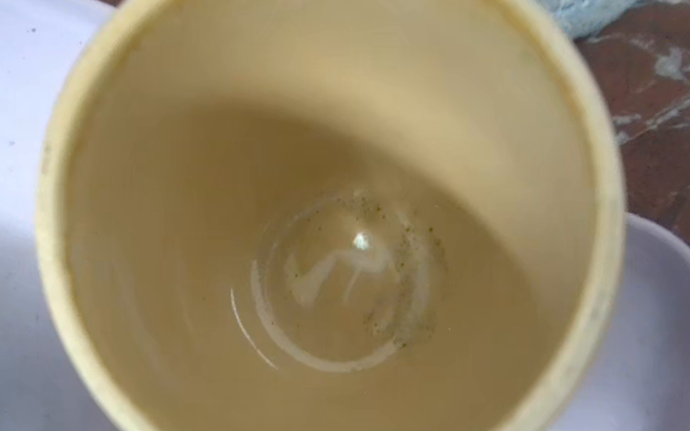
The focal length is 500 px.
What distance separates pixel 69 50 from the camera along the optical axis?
174 millimetres

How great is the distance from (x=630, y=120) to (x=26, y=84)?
0.202m

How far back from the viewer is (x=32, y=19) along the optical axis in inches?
6.89

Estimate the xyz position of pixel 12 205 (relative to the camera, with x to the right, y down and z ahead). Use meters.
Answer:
(-0.120, -0.003, 0.173)

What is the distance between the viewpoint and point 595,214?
70 millimetres

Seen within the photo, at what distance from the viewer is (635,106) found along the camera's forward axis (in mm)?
165

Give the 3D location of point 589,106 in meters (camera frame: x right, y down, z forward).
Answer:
(0.032, -0.013, 0.070)

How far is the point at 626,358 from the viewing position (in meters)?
0.158

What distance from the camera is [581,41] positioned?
0.548 feet

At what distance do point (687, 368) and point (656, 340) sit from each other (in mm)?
10

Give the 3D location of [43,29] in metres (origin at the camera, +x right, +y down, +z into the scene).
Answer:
(-0.107, -0.061, 0.175)

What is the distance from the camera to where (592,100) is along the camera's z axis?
70mm

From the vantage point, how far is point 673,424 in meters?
0.150

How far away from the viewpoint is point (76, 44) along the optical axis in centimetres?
17.4
